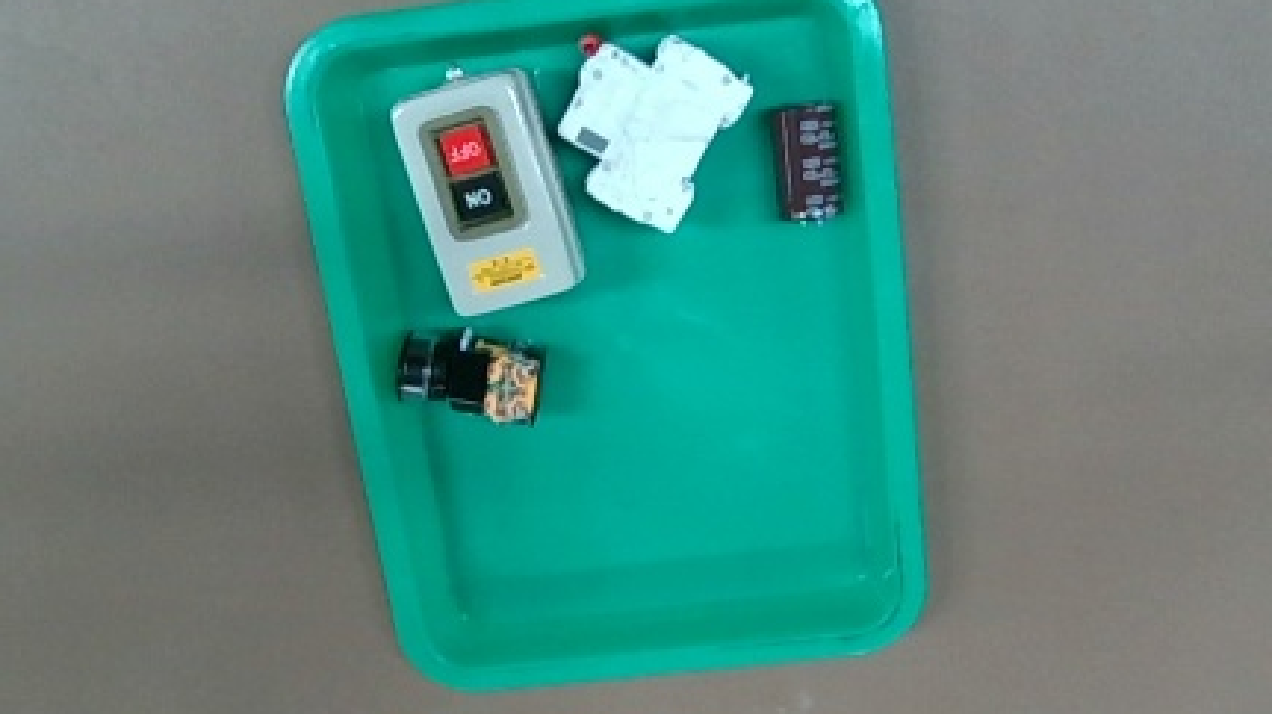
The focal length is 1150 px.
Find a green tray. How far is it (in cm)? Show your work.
Location: (706, 503)
Edge pixels: (340, 366), (905, 295)
Size in the image = √((905 − 340)² + (366 − 295)²) = 569 px
Real size ≈ 26.2 cm
Distance from the camera = focal length × real size ÷ size in the image = 1150 × 26.2 ÷ 569 = 53.0 cm
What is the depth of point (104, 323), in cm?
56.3
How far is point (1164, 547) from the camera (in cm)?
57.8
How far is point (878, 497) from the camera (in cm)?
56.3
